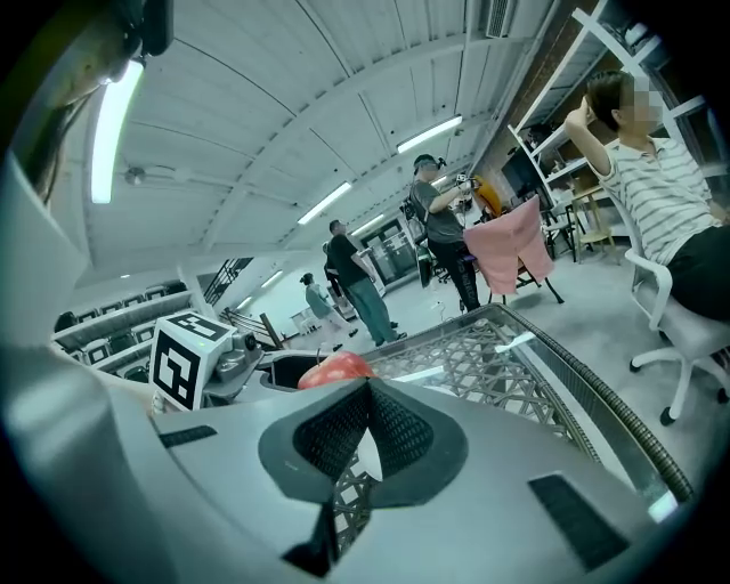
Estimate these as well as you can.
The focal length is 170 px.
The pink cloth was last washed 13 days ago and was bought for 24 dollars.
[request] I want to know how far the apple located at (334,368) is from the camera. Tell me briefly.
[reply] The z-distance from the camera to the apple located at (334,368) is 0.5 feet.
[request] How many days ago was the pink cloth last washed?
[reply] The pink cloth was last washed 13 days ago.
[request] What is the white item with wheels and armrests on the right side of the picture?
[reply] An office chair
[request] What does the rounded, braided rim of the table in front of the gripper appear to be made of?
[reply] Woven wicker or rattan
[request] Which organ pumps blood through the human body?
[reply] The heart
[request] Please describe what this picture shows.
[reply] A wide-angle view past a gripper shows a red fruit by a glass-topped table, with several people standing or sitting in a large, bright room.
